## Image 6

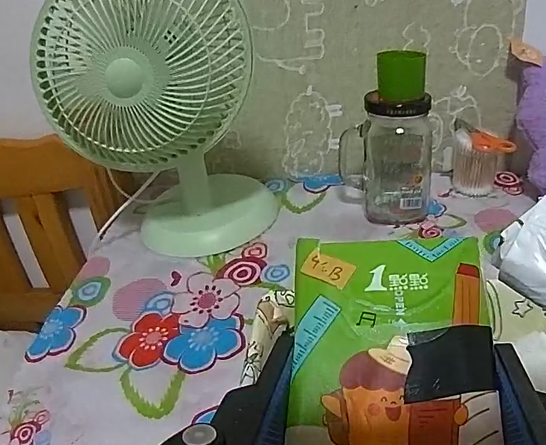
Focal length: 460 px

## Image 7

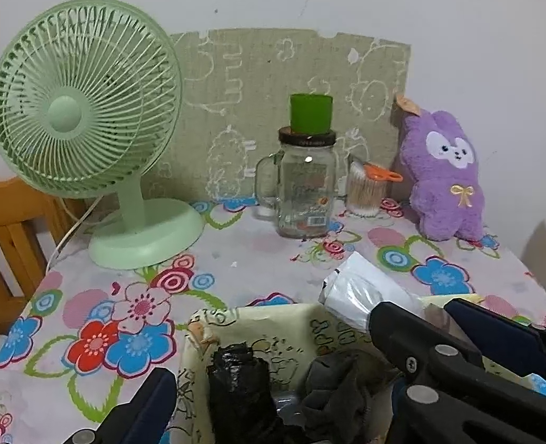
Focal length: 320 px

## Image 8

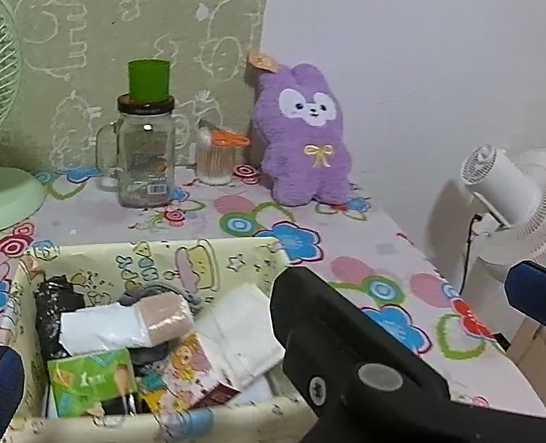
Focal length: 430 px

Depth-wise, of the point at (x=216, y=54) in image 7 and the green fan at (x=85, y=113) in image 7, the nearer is the green fan at (x=85, y=113) in image 7.
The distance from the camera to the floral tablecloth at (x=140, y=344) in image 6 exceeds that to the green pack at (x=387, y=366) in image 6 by 11.5 inches.
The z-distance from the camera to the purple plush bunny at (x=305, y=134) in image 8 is 23.3 inches.
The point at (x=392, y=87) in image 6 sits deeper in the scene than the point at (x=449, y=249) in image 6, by 12.7 inches.
